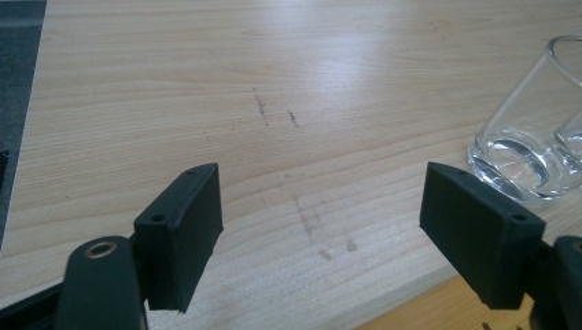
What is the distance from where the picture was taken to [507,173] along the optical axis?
0.201m

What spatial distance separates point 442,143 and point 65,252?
0.812ft

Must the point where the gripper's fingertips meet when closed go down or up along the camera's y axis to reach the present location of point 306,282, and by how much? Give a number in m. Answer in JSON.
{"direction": "down", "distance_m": 0.052}

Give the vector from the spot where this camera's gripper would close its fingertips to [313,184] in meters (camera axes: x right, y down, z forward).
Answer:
(0.004, 0.005, 0.074)

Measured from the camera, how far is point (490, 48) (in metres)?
0.330

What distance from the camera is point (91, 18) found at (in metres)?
0.262

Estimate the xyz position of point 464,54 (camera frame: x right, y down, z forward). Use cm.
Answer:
(18.4, -11.7, 31.5)

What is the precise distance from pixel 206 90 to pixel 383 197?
150mm

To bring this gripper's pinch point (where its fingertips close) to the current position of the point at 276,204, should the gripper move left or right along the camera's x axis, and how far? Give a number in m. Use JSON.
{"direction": "left", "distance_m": 0.019}

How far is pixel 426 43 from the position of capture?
317mm

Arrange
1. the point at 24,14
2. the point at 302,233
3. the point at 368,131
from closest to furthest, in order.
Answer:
the point at 302,233 < the point at 368,131 < the point at 24,14

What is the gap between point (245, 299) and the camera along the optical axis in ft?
0.467

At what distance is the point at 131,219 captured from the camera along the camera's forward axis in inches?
6.24

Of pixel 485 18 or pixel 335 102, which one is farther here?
pixel 485 18

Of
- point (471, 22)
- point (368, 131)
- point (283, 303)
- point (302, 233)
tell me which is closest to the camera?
point (283, 303)

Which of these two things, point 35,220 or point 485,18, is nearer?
point 35,220

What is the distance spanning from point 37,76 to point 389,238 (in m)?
0.264

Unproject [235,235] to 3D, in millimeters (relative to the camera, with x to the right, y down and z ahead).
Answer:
(-31, 38, 161)

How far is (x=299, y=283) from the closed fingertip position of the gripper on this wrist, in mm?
64

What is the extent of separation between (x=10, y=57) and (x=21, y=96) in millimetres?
232

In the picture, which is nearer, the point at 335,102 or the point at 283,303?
the point at 283,303

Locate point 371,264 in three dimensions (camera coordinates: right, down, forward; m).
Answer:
(0.043, 0.054, 0.161)

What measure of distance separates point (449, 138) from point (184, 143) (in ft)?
0.645

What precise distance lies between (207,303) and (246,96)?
14.7 cm

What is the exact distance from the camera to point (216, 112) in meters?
0.214

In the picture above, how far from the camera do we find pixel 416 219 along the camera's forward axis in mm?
183

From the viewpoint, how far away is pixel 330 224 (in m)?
0.172
